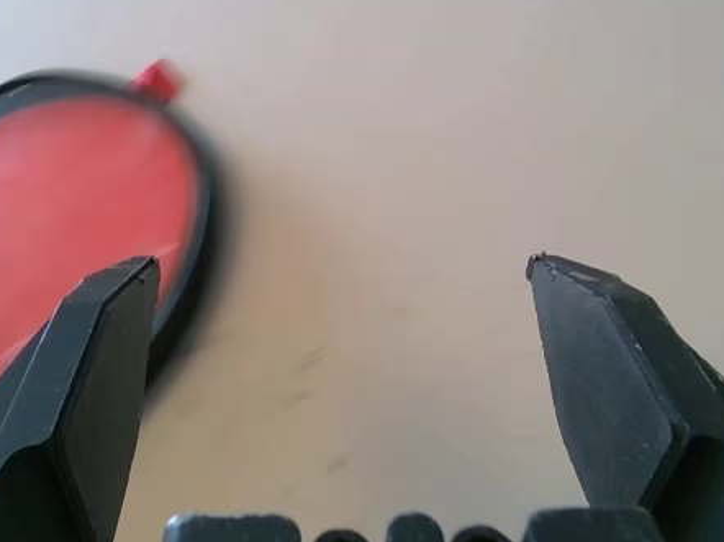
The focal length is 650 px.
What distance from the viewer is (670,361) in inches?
3.46

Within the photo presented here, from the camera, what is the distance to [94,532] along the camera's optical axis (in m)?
0.085

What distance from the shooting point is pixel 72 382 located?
8.2 centimetres

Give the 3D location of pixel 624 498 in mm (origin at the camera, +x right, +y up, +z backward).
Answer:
(34, -30, -90)

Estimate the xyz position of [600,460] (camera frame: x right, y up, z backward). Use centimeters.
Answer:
(3.4, -2.7, -9.7)

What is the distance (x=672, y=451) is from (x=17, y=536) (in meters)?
0.077

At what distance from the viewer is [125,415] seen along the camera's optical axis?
0.328ft

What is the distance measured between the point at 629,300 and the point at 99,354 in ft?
0.253

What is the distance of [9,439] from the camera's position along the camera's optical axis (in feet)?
0.239

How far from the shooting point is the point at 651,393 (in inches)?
3.32

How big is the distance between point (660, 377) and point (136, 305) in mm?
79

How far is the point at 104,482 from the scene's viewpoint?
0.294 feet

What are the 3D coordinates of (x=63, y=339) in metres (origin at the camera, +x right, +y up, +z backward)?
(-0.042, -0.010, -0.088)

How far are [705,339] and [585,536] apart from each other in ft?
0.553

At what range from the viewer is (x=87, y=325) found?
0.297ft

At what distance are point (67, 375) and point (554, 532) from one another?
0.061m

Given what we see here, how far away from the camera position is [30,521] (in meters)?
0.074
